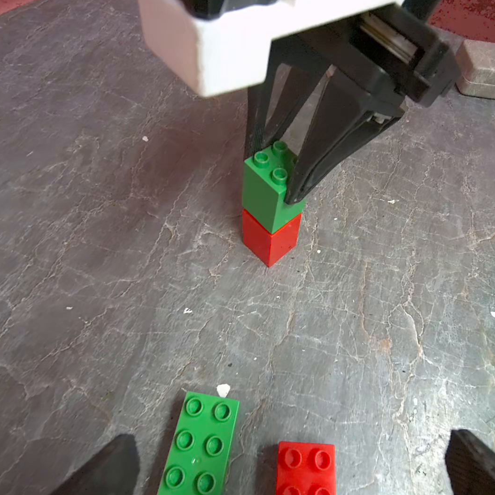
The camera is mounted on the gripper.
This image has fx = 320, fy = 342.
what move, relative to the hand itself, reaches the dark green oblong lego brick at (269,166)
Answer in a sentence.
Answer:
That's 0.6 inches to the left, 2.1 inches up and 5.4 inches forward.
